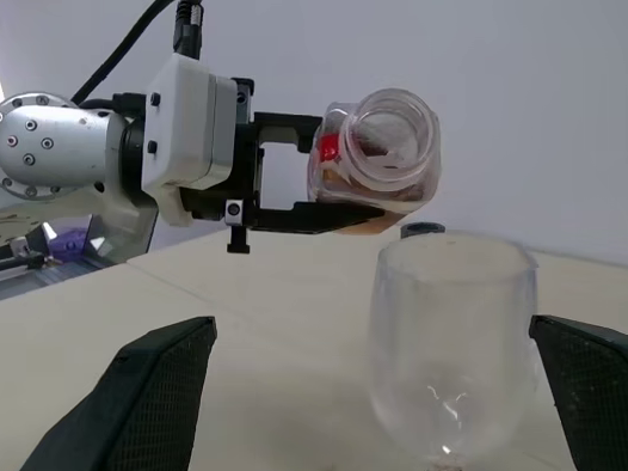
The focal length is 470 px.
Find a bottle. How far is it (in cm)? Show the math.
Pixel: (375, 154)
Endpoints: (309, 160), (439, 160)
Size in the image = 439 - 309 = 130 px
Physical size ≈ 6.3 cm
Depth = focal length · physical size / size in the image = 470 · 6.3 / 130 = 22.8 cm
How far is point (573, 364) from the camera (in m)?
0.087
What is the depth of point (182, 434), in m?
0.080
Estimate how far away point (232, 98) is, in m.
0.207
